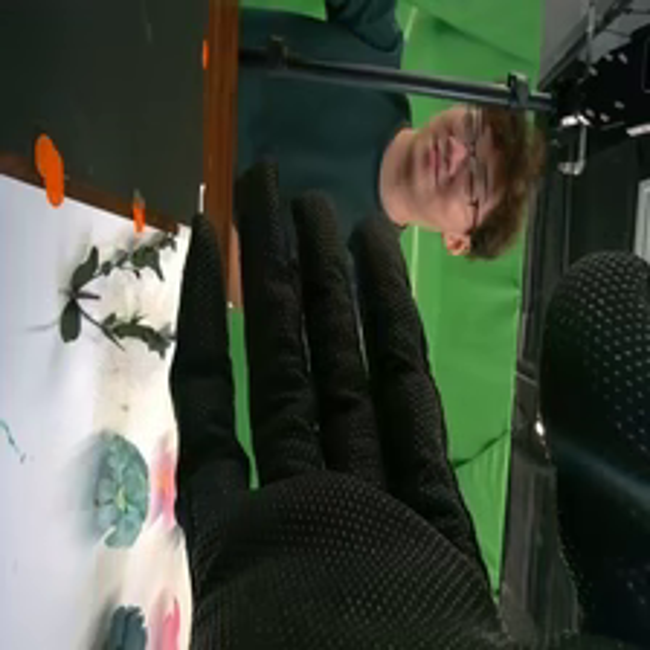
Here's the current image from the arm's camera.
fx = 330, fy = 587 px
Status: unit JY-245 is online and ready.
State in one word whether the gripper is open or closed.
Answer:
Open
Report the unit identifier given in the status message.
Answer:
The unit identifier is JY-245.
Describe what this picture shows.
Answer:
A black, textured robotic hand reaches out in a sideways view, with a person wearing glasses in front of a green backdrop and some plant-like items on a white surface.
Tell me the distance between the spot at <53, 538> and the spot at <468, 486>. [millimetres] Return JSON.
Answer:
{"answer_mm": 1532}
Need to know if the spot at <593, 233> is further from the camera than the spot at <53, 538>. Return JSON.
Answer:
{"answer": true}
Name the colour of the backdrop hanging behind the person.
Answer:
The backdrop is green.
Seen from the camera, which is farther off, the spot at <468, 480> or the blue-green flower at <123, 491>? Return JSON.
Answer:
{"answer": "spot at <468, 480>"}
